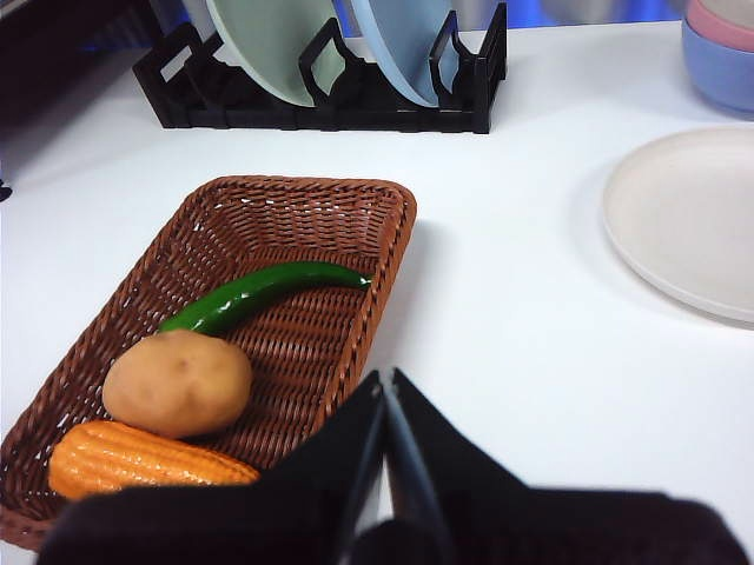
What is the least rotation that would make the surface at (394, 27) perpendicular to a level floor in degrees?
19
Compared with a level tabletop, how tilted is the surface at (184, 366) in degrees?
13
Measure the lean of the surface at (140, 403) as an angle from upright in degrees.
47
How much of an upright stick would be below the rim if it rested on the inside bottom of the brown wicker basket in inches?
2.1
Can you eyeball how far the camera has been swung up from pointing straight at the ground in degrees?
44
